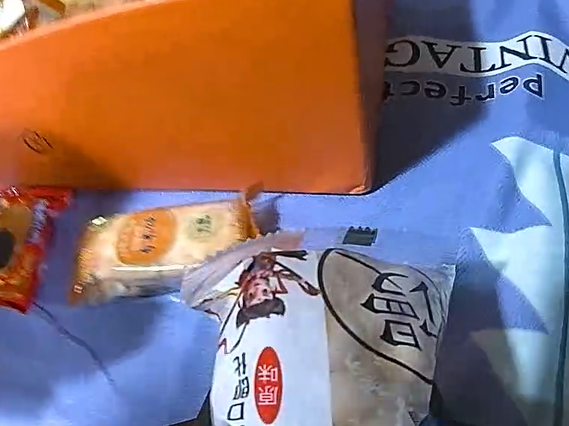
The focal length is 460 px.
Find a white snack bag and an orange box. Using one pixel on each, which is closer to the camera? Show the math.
White snack bag: at (325, 353), depth ≈ 9.4 cm
Orange box: at (238, 85), depth ≈ 16.5 cm
Compare the depths: 9.4 < 16.5
Answer: white snack bag
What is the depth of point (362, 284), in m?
0.107
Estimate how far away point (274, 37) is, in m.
0.143
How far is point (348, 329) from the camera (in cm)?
9.7
